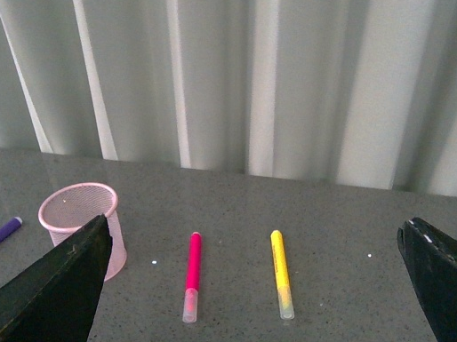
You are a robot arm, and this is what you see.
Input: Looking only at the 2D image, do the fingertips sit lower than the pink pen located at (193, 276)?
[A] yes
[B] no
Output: B
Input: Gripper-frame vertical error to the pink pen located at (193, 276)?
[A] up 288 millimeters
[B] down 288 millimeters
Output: B
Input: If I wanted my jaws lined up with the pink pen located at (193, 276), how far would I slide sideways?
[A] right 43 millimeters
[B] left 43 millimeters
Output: B
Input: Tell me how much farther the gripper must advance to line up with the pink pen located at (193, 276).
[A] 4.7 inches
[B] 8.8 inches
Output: B
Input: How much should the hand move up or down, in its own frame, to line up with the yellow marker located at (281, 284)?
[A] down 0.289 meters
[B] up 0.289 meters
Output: A
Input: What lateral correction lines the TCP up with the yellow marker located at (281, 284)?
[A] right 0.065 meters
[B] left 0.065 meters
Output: A
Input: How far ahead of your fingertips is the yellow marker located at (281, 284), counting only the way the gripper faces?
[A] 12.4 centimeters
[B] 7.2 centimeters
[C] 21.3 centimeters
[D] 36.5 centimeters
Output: C
